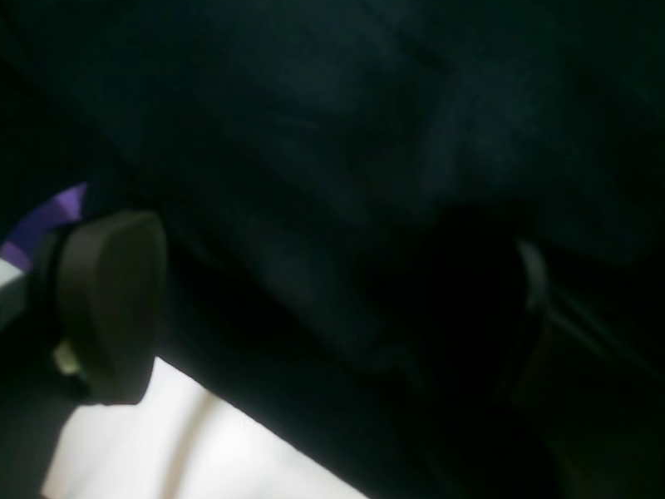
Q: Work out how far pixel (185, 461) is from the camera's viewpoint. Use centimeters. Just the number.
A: 15.7
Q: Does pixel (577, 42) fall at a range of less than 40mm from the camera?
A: Nope
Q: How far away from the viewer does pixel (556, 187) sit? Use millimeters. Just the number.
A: 97
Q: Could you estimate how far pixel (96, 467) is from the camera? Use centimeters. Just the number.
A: 16.7
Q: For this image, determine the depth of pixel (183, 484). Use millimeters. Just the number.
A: 158
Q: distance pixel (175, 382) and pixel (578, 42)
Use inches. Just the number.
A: 5.7
